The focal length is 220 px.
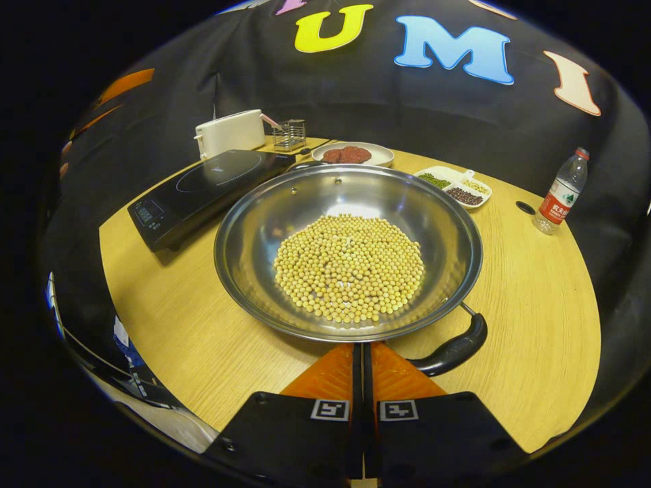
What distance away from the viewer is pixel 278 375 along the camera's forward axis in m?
0.16

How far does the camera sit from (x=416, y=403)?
5.7 cm

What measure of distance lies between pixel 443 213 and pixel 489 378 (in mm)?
213

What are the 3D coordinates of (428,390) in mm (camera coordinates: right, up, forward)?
(44, -79, 72)

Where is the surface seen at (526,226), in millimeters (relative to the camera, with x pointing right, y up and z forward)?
(405, 47, 303)

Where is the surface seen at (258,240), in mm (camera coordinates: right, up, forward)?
(-76, 4, 238)

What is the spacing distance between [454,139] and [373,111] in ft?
0.91

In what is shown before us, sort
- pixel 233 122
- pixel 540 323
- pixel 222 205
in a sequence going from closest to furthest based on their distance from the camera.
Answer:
pixel 540 323 < pixel 222 205 < pixel 233 122

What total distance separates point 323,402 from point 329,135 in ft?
2.81

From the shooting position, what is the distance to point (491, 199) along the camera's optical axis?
0.38 metres

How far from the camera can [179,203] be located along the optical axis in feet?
1.02

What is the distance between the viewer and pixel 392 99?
0.52 meters

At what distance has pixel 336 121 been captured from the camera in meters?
0.68

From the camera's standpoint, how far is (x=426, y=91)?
440mm

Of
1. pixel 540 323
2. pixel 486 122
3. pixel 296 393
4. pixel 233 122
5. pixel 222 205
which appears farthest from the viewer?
pixel 233 122

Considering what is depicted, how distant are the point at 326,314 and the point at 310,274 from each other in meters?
0.05

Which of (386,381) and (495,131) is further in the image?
(495,131)

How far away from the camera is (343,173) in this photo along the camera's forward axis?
0.28 meters

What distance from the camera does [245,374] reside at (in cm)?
15.7

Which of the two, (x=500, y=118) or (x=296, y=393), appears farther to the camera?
(x=500, y=118)

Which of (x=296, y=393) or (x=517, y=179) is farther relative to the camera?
(x=517, y=179)

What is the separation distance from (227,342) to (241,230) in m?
0.13

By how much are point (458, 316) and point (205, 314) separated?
27.9 centimetres
